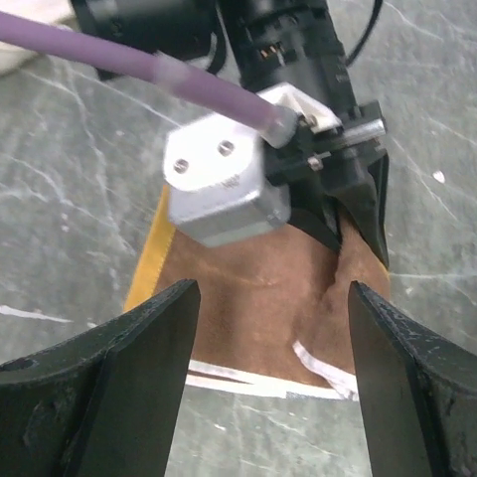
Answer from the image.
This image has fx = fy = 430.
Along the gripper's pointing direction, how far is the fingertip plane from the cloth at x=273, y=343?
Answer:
~4.9 cm.
